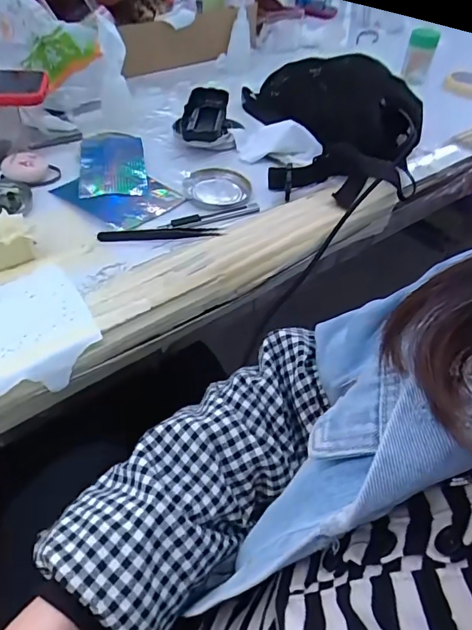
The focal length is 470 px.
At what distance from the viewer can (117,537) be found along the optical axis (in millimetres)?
279

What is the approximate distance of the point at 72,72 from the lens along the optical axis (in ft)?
2.13

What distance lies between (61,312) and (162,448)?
15.7 centimetres

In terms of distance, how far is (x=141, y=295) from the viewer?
0.43 meters

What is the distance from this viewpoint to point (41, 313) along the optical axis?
402 millimetres

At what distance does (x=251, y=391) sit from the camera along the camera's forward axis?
0.36m

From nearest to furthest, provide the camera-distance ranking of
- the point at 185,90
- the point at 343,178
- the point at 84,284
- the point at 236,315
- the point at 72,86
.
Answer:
the point at 84,284 < the point at 236,315 < the point at 343,178 < the point at 72,86 < the point at 185,90

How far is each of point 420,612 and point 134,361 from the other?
0.32 metres

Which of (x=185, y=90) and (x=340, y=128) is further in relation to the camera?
(x=185, y=90)

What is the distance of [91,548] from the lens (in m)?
0.27

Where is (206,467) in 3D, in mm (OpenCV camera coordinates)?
(-20, 104, 320)

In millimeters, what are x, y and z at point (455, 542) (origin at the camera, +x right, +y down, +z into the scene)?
(81, 83, 172)

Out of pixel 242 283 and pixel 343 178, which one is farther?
pixel 343 178

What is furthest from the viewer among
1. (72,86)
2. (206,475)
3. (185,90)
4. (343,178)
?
(185,90)

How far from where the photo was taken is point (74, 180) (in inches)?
21.96

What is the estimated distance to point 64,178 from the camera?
561 mm

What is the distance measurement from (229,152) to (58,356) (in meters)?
0.38

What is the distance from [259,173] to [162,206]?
135 mm

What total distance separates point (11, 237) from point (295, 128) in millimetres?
382

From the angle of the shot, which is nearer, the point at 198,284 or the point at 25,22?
the point at 198,284

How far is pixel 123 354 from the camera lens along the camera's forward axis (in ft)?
1.36

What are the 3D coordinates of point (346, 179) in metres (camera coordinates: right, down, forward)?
(0.138, -0.170, 0.585)

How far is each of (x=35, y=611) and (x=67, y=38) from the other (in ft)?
2.10
